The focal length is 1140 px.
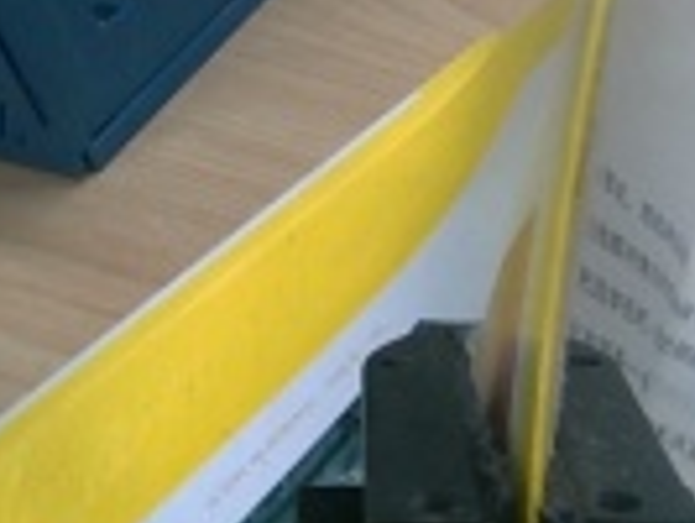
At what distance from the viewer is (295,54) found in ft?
0.89

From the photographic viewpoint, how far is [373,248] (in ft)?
0.69

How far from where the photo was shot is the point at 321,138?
9.68 inches

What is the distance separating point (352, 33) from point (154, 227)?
7.0cm

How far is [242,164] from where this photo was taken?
24.5 centimetres

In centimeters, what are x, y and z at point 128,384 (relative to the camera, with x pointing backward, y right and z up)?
(-19.2, -3.7, -2.1)

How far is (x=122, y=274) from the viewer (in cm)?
23.0

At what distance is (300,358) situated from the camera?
19.5 centimetres

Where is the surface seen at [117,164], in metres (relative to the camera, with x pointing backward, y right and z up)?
(-0.259, -0.051, 0.021)

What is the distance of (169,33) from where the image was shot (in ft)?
0.89

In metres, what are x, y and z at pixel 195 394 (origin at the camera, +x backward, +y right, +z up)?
(-0.191, -0.025, -0.023)

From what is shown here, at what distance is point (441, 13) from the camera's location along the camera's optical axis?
0.27 m

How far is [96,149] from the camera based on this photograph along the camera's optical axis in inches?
10.10

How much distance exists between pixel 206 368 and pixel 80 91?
0.09 metres
